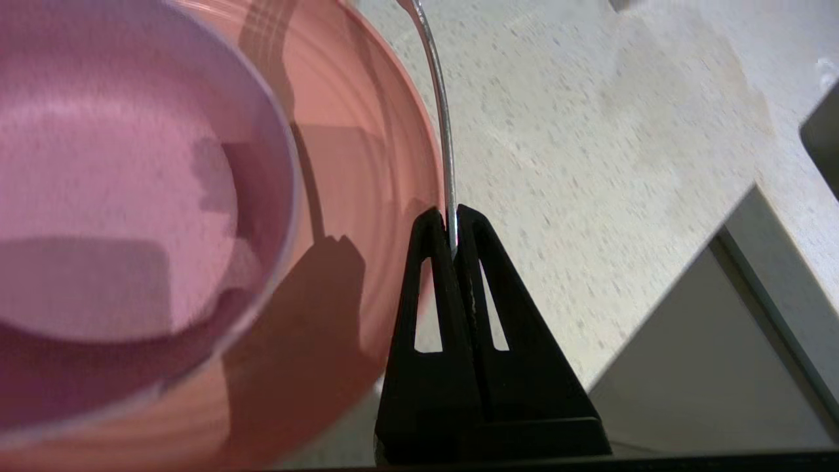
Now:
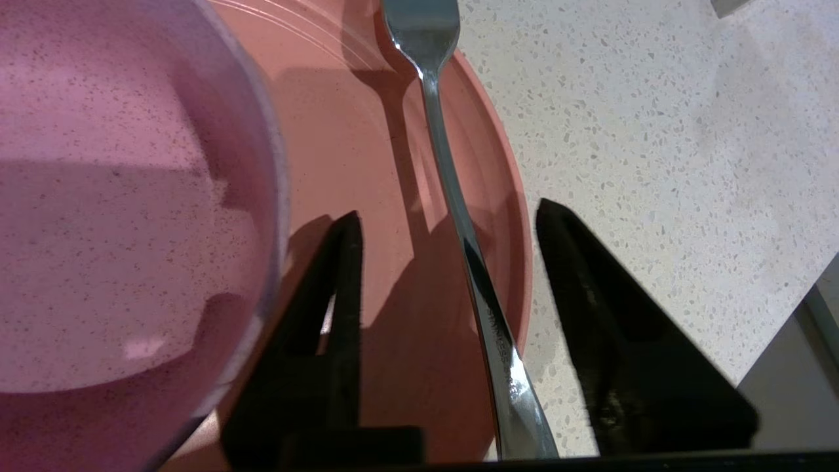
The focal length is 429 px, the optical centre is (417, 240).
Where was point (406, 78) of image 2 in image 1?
moved
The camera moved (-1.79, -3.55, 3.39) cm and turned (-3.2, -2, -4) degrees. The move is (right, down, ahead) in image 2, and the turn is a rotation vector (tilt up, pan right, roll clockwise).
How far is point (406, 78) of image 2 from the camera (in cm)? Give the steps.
Same point in image 1: it moved, so can't triangulate
Estimated depth ≈ 15.5 cm
